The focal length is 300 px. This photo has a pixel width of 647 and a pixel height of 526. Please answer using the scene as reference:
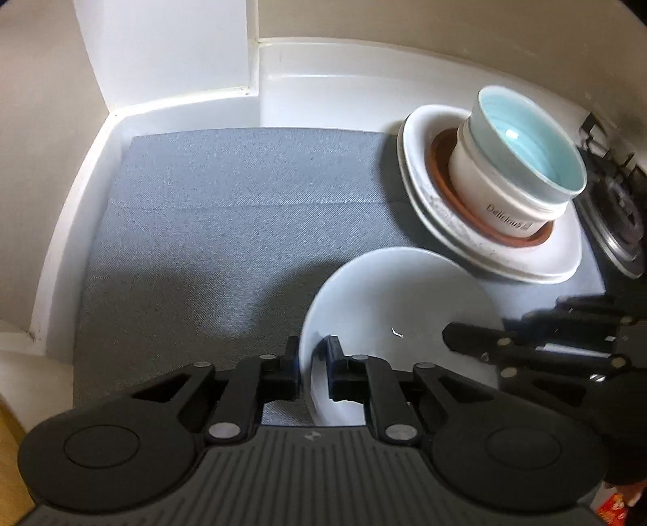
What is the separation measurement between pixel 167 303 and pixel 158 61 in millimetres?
207

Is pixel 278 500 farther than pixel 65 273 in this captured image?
No

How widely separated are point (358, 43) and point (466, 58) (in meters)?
0.176

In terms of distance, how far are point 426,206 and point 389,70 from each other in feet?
0.894

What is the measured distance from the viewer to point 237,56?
0.205m

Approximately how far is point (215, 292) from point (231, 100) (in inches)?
6.98

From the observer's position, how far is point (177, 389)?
80 mm

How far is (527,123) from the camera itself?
210 mm

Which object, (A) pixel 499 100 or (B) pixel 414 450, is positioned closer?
(B) pixel 414 450

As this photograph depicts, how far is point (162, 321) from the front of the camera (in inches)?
7.19

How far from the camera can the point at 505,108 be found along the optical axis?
0.207 m

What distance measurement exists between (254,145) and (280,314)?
16.0cm

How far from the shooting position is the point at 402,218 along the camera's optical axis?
0.238m

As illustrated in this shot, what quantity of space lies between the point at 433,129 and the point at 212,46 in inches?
8.75

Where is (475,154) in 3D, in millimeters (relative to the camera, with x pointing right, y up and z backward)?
(122, 90, -194)

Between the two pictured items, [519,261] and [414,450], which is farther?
[519,261]

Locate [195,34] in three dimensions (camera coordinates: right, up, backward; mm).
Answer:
(-99, 195, -174)

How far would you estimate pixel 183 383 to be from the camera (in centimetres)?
8.2

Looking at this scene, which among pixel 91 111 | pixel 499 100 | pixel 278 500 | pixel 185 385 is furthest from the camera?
pixel 499 100

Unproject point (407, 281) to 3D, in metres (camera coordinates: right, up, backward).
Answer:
(0.051, -0.005, -0.163)

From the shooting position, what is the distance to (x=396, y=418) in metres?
0.065

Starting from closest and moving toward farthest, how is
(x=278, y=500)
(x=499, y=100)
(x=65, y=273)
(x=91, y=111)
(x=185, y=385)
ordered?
(x=278, y=500) < (x=185, y=385) < (x=65, y=273) < (x=91, y=111) < (x=499, y=100)

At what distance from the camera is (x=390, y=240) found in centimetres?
22.9
